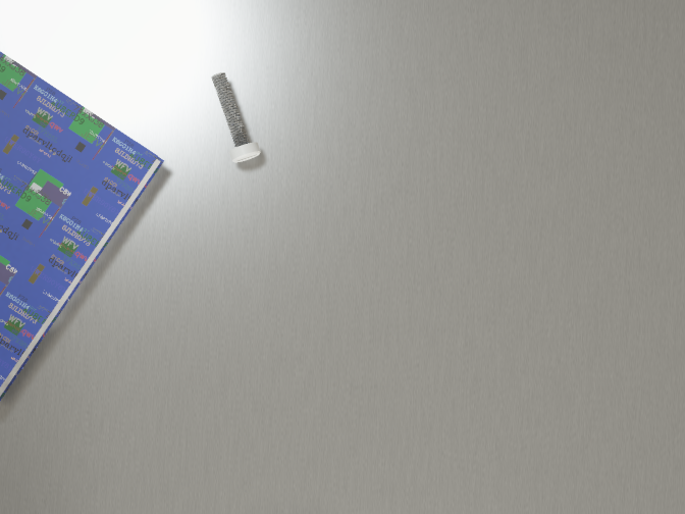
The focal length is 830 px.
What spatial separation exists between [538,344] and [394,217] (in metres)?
0.13

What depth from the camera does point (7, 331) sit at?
51.2cm

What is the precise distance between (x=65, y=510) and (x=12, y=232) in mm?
178

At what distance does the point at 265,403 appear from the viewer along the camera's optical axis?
1.766 ft

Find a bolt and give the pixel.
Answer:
[233,121]

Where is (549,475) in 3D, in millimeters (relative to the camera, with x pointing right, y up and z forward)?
(136, -143, 543)

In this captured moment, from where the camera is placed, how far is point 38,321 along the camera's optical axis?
1.684ft

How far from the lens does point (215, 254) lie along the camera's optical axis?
0.54 metres

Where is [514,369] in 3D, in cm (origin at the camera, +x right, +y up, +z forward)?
(11.3, -7.4, 54.4)

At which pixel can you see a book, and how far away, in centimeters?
(7, 219), 51.4 centimeters

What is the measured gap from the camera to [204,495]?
536 mm

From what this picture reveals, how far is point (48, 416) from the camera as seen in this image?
53.4 centimetres

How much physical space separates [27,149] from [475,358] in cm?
31.0

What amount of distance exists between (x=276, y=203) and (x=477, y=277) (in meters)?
0.14

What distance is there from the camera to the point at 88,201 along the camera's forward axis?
1.692ft

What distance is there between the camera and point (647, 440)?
0.55 meters
